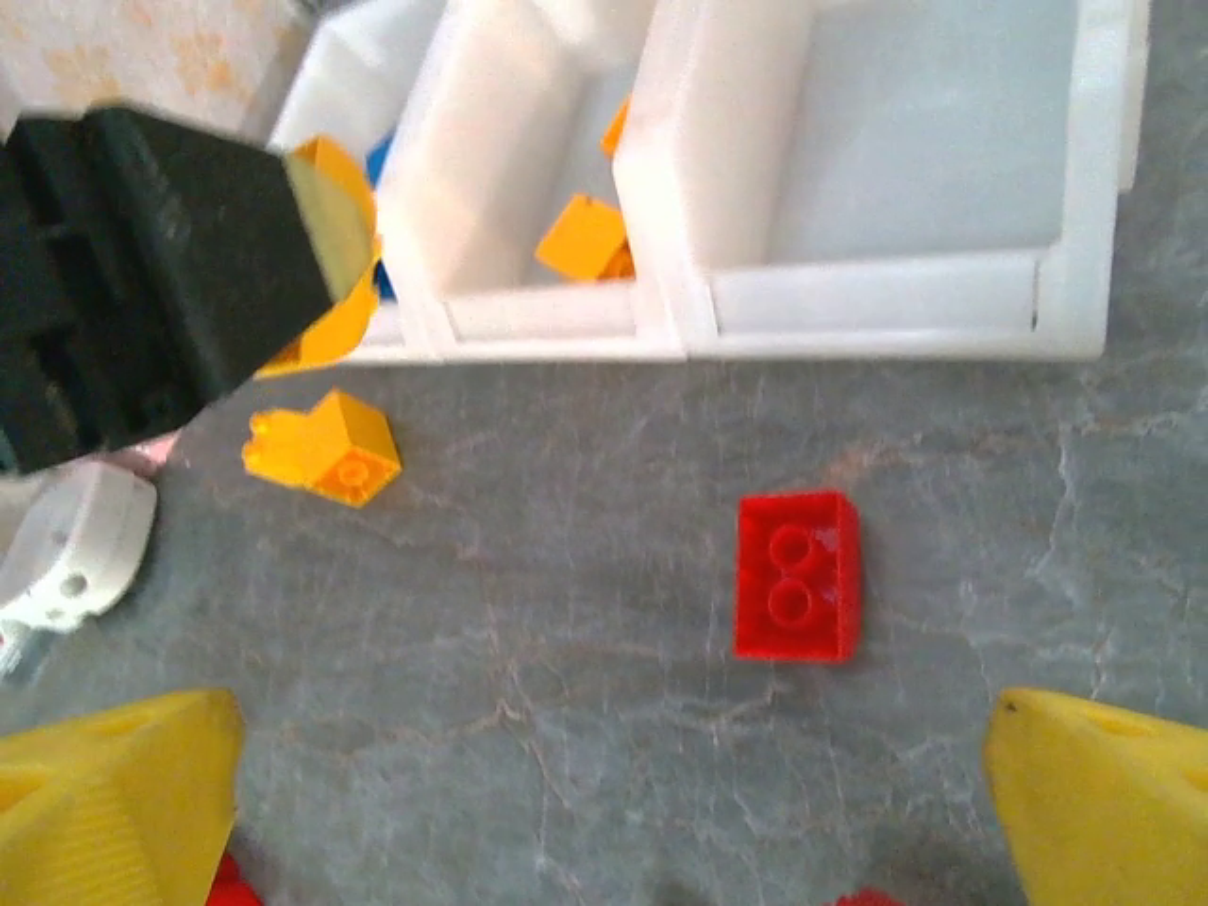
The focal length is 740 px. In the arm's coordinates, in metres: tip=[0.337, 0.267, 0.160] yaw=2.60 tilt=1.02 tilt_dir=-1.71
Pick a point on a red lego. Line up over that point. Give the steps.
Red lego: pixel (795, 578)
Spot straight below the gripper: (891, 763)
Offset right in the picture ≈ -0.015 m
Offset up in the picture ≈ 0.050 m
Picture right, in the arm's axes = (cos(yaw), sin(yaw)) = (cos(2.60), sin(2.60)) = (-0.857, 0.516)
Picture up, in the arm's axes = (-sin(yaw), cos(yaw)) = (-0.516, -0.857)
Move = offset right * picture right + offset up * picture up = -0.015 * (-0.857, 0.516) + 0.050 * (-0.516, -0.857) = (-0.013, -0.051) m
New position = tip + move = (0.337, 0.267) + (-0.013, -0.051) = (0.324, 0.216) m
Distance to move = sqrt((-0.013)^2 + (-0.051)^2) = 0.053 m
Lined up before the move (within 0.02 m)? 0.053 >= 0.02, so no
